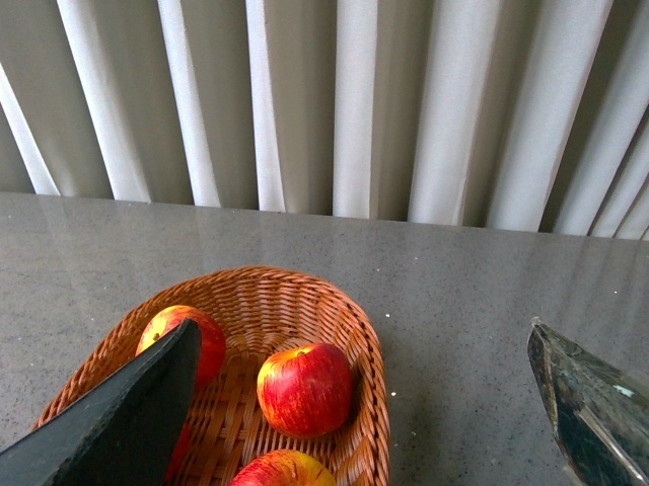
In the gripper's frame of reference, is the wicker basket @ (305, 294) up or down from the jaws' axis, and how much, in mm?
179 millimetres down

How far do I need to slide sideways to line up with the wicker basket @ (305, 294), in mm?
27 millimetres to the left

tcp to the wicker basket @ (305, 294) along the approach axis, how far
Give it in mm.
259 millimetres

